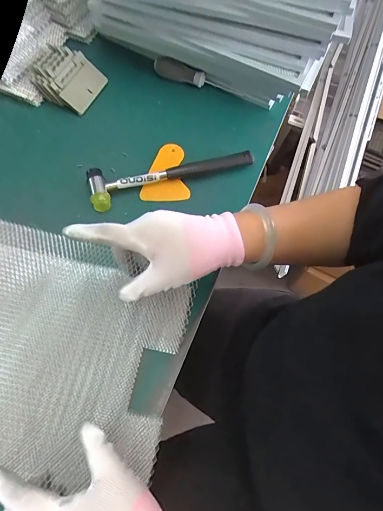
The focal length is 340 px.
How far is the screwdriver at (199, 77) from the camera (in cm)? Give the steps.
Edges: (153, 61), (238, 95)
Actual size parallel to the image plane ≈ 15.4 cm
Size in the image = sqrt((238 - 153)^2 + (95 - 61)^2) = 92 px
Distance = focal length * actual size / size in the image = 340 * 15.4 / 92 = 56.9 cm
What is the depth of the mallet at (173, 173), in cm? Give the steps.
Edges: (86, 181), (253, 162)
Actual size parallel to the image plane ≈ 24.7 cm
Size in the image = sqrt((253 - 86)^2 + (181 - 162)^2) = 168 px
Distance = focal length * actual size / size in the image = 340 * 24.7 / 168 = 50.0 cm
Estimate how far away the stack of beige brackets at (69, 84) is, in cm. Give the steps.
Edges: (38, 57), (93, 101)
Actual size parallel to the image plane ≈ 11.3 cm
Size in the image = sqrt((93 - 38)^2 + (101 - 57)^2) = 70 px
Distance = focal length * actual size / size in the image = 340 * 11.3 / 70 = 54.9 cm
